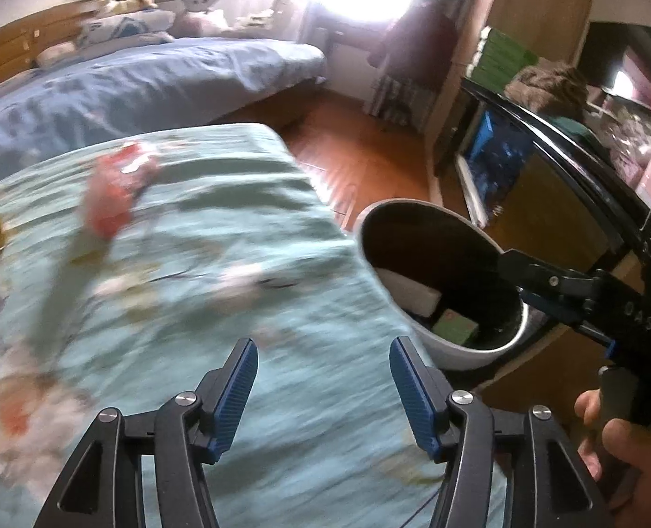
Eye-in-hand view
### Tell me the distance from the camera to point (243, 361).
Options: 526 mm | 300 mm | 97 mm | 171 mm
97 mm

### Less than 100 mm between the lens and point (165, 227)?
Options: Yes | No
No

### Point (318, 281) is further than point (143, 303) by how much?
Options: 25 mm | 42 mm
42 mm

